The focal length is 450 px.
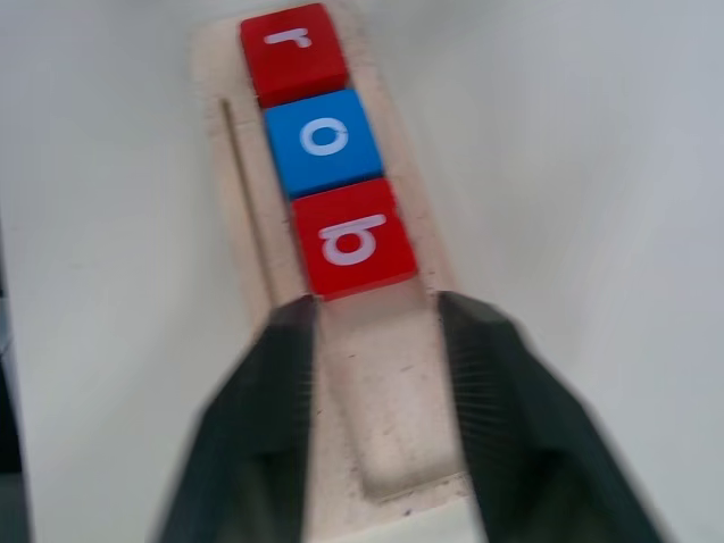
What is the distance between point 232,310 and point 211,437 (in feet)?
0.23

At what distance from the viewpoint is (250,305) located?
0.404 feet

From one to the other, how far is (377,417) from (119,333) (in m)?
0.08

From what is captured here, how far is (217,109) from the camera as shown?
0.457 feet

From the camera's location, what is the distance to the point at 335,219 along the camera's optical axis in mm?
116

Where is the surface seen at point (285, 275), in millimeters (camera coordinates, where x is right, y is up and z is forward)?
(-21, -1, 125)

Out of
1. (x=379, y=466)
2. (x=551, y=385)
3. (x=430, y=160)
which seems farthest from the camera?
(x=430, y=160)

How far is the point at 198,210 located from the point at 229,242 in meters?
0.01

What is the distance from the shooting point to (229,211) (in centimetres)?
13.0

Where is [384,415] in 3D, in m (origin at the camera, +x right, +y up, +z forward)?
(0.006, -0.037, 0.114)

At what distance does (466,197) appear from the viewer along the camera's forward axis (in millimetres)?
141

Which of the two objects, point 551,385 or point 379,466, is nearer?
point 551,385

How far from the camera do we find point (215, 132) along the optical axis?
13.8 centimetres

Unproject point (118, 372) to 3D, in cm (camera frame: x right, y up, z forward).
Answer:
(-7.0, -2.9, 12.7)

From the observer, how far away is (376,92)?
14.4cm

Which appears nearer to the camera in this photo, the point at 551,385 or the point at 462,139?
the point at 551,385

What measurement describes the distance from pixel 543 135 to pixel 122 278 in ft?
0.46

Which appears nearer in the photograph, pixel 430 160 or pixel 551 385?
pixel 551 385

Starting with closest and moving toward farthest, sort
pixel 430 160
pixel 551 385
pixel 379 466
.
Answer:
pixel 551 385
pixel 379 466
pixel 430 160

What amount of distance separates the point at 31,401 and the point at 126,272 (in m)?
0.04

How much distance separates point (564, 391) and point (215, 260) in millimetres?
103

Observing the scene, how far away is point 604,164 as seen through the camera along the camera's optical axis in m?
0.14

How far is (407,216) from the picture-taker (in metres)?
0.13
